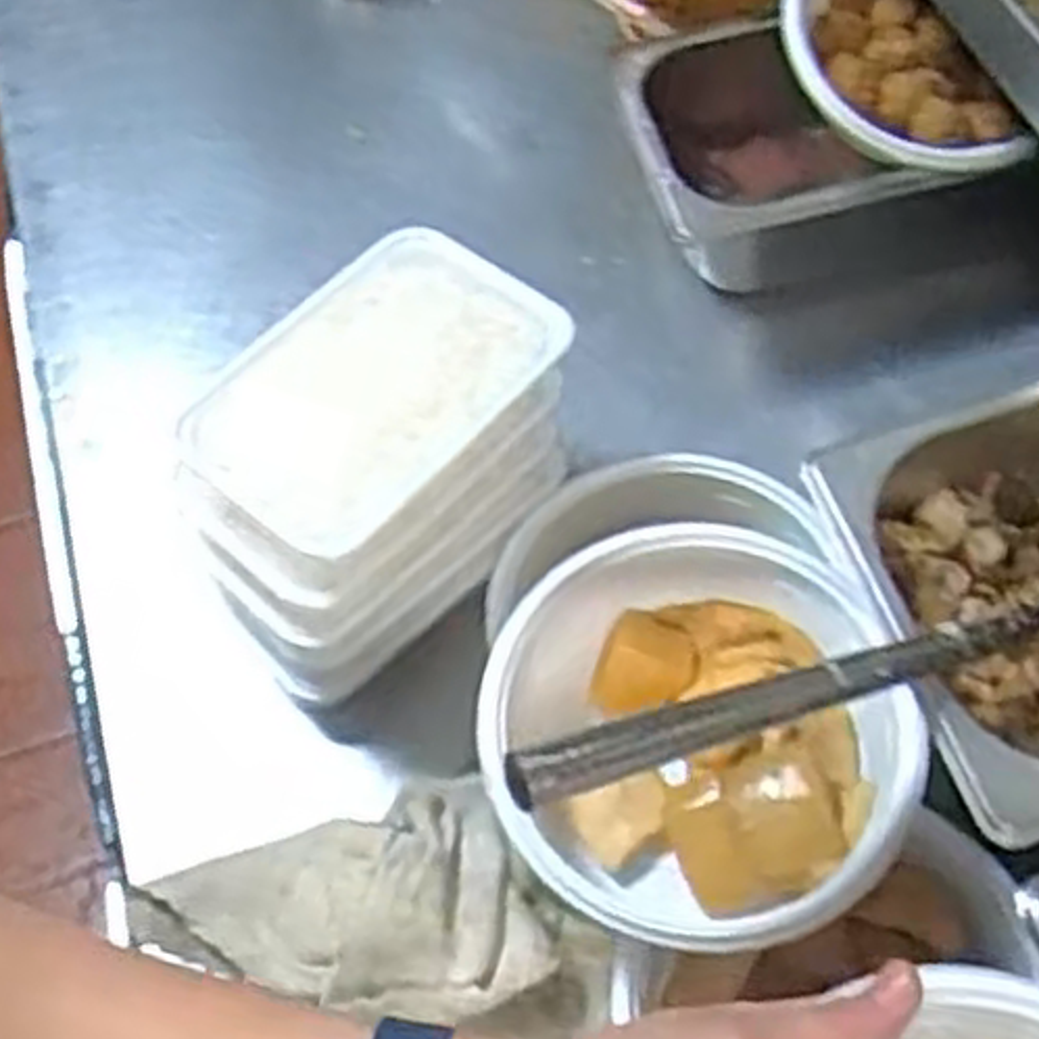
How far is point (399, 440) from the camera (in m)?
0.609
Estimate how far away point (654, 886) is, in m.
0.532
